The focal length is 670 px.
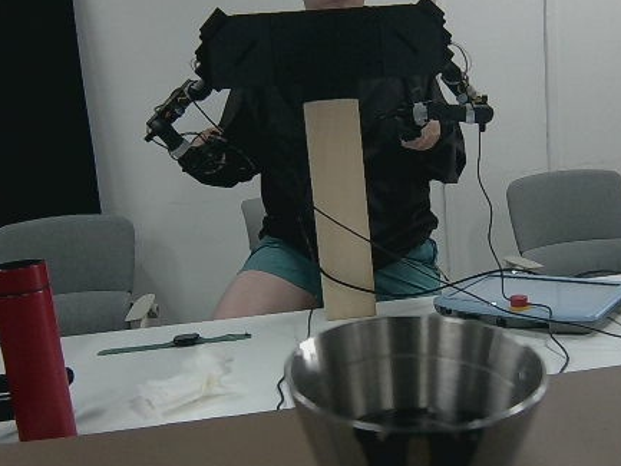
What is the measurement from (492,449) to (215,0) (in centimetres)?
233.7

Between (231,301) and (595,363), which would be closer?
(595,363)

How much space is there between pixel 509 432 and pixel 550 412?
0.403m

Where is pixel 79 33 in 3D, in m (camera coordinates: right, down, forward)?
(-0.764, -0.662, 2.304)

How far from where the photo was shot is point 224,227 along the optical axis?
2.438 metres

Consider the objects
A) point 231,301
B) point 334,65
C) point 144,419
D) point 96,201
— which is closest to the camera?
point 144,419

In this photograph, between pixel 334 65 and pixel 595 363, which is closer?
pixel 595 363

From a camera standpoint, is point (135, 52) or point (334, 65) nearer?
point (334, 65)

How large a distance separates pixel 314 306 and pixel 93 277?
1011mm

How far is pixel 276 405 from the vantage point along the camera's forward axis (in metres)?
0.872

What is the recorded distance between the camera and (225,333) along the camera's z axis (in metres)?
1.211

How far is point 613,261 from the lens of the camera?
2.153 m

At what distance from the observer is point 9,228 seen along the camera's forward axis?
215.8 cm

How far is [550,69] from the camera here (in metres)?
2.468

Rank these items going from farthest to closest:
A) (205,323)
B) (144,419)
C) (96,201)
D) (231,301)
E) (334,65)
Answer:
(96,201) > (231,301) > (205,323) > (334,65) > (144,419)

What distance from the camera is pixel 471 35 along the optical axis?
7.961 ft

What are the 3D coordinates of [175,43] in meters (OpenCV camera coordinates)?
(-0.455, -0.644, 2.331)

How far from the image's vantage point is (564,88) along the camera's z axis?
2484mm

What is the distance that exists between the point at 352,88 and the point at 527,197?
120.8cm

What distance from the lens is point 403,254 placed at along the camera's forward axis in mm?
1523

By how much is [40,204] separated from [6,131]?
0.251 meters

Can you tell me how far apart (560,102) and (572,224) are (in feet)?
1.800

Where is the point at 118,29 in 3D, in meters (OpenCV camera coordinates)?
(-0.639, -0.681, 2.309)
